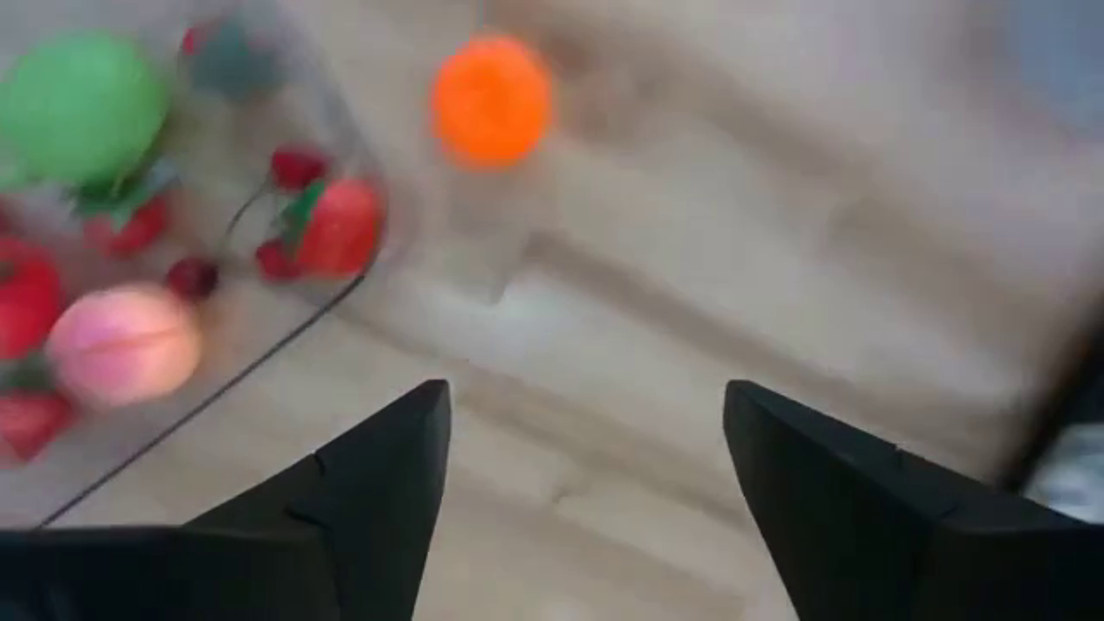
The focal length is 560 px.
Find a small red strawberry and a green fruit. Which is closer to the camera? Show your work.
Small red strawberry: pixel (37, 413), depth: about 26.5 cm
Green fruit: pixel (81, 88), depth: about 21.5 cm
Compare the depths: 21.5 < 26.5
Answer: green fruit
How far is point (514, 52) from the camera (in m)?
0.225
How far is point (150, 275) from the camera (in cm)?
27.3
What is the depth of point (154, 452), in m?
0.291
